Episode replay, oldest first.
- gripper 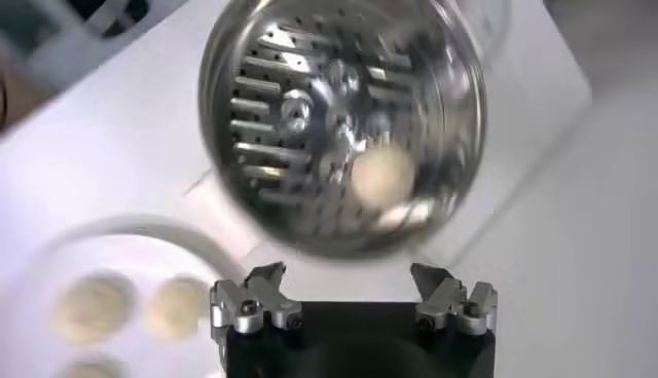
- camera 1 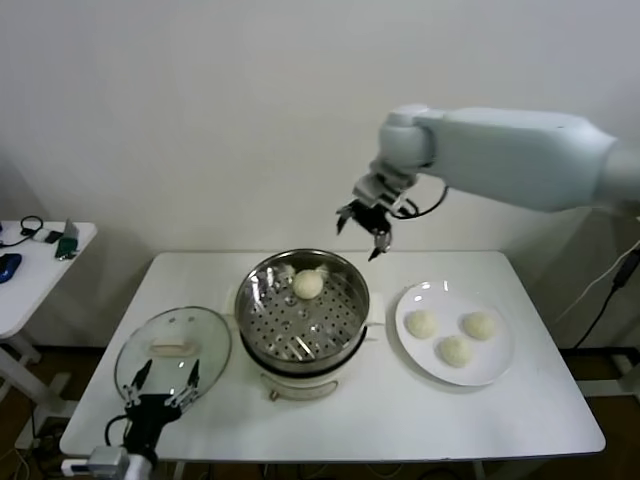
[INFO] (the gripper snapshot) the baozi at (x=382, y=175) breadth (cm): 7.9
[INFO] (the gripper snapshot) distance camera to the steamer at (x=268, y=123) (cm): 38.4
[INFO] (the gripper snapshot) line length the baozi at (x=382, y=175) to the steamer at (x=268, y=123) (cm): 14.7
